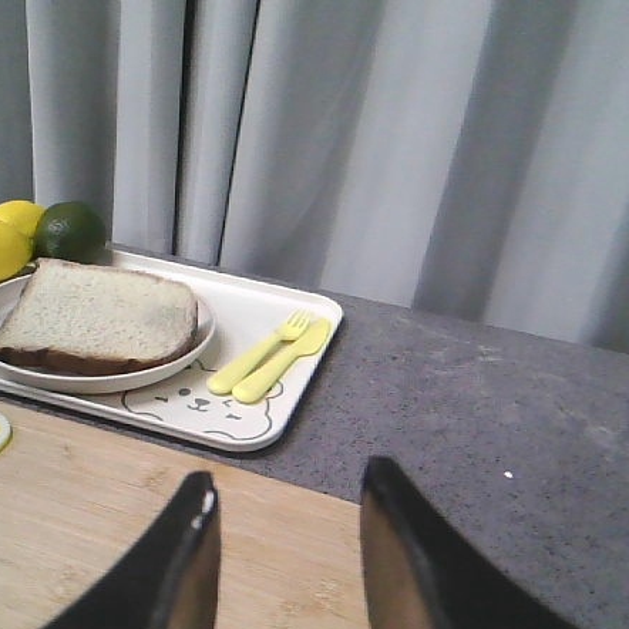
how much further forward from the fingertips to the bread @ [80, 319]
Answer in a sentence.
Counting only the direction the gripper points, the bread @ [80, 319] is ahead of the jaw tips by 40.1 cm.
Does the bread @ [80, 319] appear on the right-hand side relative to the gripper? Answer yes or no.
no
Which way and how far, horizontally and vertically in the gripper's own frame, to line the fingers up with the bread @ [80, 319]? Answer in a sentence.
The sideways and vertical offset from the gripper's axis to the bread @ [80, 319] is 16.0 cm left and 11.2 cm down.
